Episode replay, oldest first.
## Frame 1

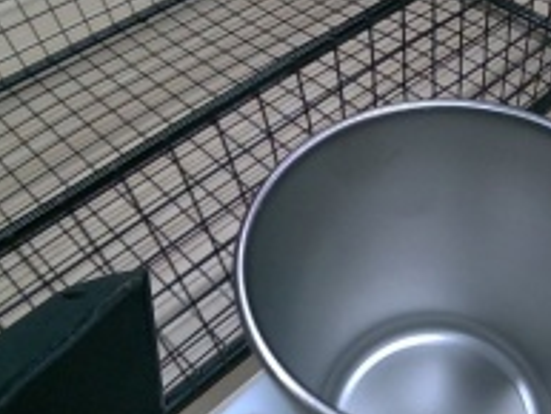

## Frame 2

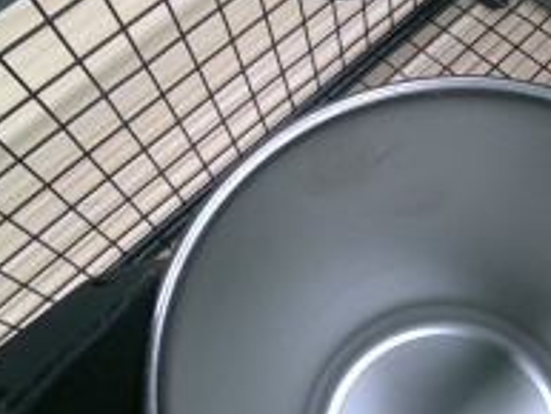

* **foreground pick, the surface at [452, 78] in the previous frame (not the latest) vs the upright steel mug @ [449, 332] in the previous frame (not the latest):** the upright steel mug @ [449, 332] in the previous frame (not the latest)
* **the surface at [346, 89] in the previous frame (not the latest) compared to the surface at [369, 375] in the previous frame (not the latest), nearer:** the surface at [369, 375] in the previous frame (not the latest)
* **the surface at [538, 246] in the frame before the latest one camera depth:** 6.2in
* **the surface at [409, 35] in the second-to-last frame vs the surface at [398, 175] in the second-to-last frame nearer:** the surface at [398, 175] in the second-to-last frame
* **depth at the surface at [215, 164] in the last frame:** 9.1in
